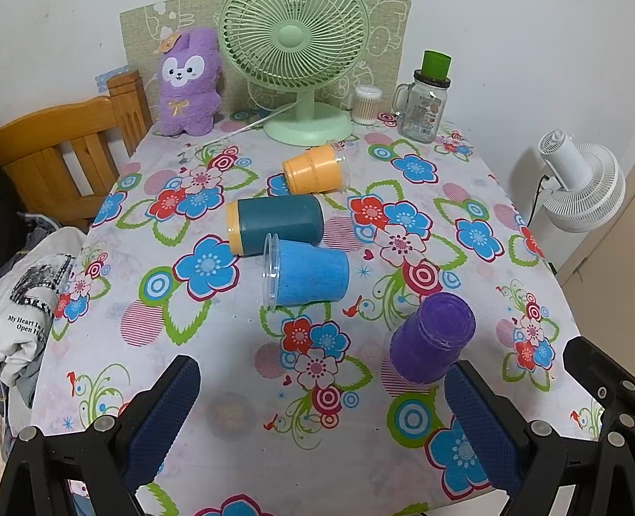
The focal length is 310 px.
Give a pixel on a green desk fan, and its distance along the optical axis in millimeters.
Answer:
(295, 44), 358 millimeters

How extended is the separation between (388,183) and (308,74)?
0.700ft

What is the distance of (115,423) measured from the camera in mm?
65

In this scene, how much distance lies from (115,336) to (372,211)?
0.37 m

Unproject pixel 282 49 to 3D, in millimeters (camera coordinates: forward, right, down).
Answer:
(365, -49, -294)

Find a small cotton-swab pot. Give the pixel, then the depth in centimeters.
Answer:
[366, 103], 57.4 centimeters

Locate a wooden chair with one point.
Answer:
(59,155)

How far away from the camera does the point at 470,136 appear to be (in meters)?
0.72

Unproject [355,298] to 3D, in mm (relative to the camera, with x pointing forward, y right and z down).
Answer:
(341, 42, 45)

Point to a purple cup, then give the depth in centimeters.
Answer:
(430, 338), 23.1 centimeters

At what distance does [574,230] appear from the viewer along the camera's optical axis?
623mm

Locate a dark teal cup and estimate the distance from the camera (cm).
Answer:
(274, 222), 34.2 cm

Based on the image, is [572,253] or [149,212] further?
[572,253]

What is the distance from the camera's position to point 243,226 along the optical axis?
1.093 ft

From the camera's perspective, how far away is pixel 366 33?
0.36 m

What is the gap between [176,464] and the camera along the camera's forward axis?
21.5 centimetres

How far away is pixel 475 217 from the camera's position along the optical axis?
444 mm

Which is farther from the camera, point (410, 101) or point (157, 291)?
point (410, 101)

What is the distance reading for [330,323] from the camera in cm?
32.0

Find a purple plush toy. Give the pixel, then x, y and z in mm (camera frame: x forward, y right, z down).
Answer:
(190,83), at (486, -239, -333)

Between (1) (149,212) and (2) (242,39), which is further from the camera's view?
(1) (149,212)

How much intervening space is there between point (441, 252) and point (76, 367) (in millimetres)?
478

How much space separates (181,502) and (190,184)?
0.43 meters
